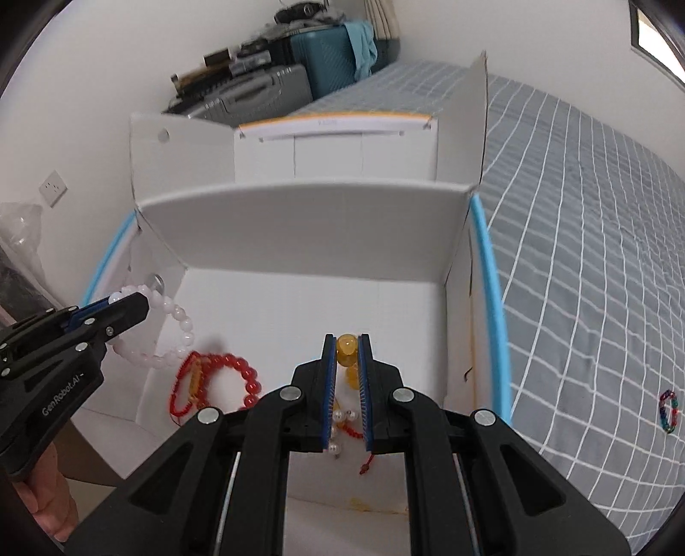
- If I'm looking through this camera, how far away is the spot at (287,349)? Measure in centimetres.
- I'd estimate 24cm.
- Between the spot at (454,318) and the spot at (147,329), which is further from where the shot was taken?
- It's the spot at (147,329).
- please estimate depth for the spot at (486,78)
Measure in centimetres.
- Looks like 13cm.
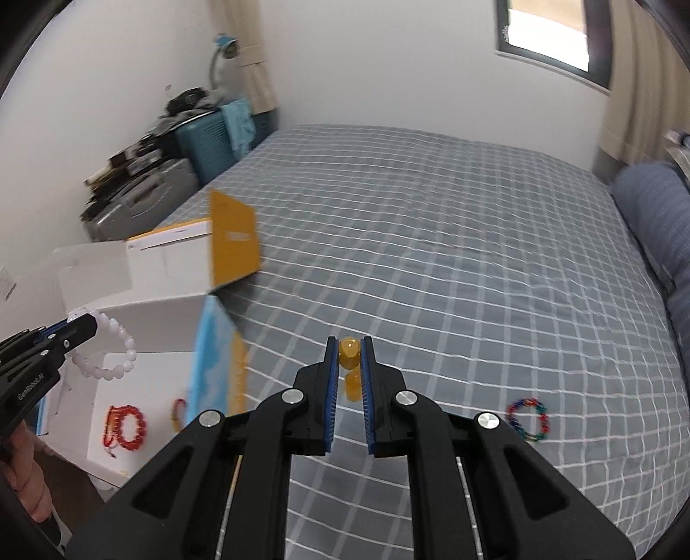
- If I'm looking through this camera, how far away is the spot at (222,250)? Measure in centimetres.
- I'd estimate 30cm.
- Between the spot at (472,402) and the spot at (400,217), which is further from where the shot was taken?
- It's the spot at (400,217).
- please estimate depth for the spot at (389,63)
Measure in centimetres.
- Looks like 76cm.
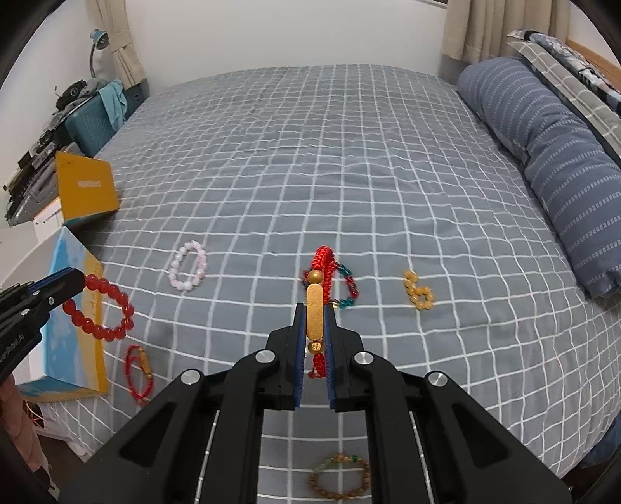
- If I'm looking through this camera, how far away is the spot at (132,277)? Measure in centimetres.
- I'd estimate 29cm.
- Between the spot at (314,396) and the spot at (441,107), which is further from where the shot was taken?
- It's the spot at (441,107).
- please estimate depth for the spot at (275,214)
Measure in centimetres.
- Looks like 36cm.
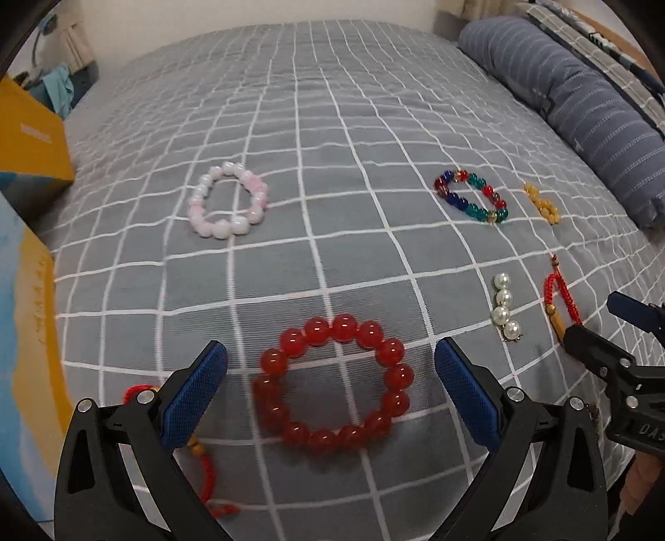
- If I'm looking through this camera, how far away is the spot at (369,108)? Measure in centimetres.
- I'd estimate 28cm.
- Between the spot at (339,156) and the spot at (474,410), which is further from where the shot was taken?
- It's the spot at (339,156).
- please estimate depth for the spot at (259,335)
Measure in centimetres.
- Looks like 12cm.
